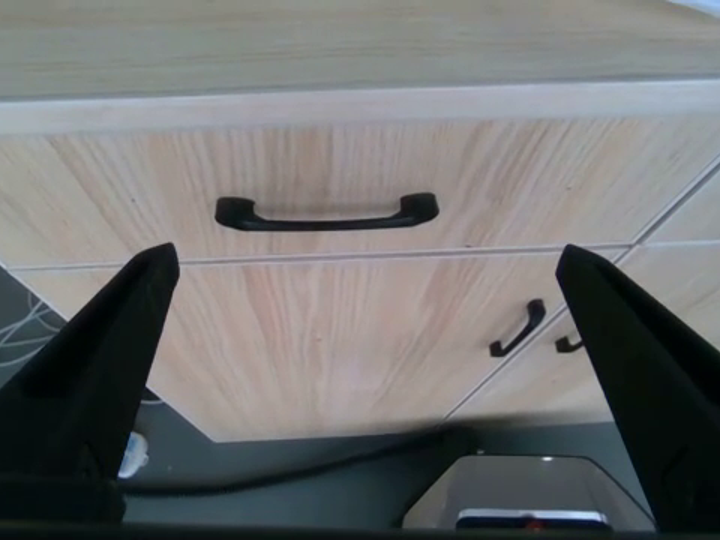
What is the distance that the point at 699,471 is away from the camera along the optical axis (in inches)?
3.29

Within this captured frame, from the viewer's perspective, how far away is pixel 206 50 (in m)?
0.224

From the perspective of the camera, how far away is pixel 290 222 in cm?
28.4

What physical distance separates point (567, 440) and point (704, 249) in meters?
0.745

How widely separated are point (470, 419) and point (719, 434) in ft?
2.881

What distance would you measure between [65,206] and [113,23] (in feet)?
0.341

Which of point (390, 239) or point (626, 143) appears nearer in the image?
point (626, 143)

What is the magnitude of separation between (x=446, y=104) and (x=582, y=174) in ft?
0.351

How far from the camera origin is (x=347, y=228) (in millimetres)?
288

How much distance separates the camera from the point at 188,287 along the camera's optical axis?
37.3 centimetres

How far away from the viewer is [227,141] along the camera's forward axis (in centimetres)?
24.1

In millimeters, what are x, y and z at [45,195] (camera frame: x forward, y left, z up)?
(266, 171, 40)

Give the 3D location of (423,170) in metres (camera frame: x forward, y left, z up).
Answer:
(0.274, -0.034, 0.054)

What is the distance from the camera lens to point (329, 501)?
93.9 centimetres

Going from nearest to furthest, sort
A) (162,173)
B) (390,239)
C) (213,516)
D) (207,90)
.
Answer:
(207,90), (162,173), (390,239), (213,516)

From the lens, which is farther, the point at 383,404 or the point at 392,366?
the point at 383,404

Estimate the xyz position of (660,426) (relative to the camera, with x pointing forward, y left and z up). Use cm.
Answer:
(9.3, -5.4, -2.8)

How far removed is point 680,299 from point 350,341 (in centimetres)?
30.6

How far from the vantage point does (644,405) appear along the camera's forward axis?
98 mm

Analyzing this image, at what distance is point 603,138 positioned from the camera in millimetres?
265

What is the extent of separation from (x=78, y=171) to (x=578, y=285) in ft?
0.785

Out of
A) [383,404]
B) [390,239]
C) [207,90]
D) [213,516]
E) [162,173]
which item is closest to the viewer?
[207,90]

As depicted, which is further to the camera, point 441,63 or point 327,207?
point 327,207
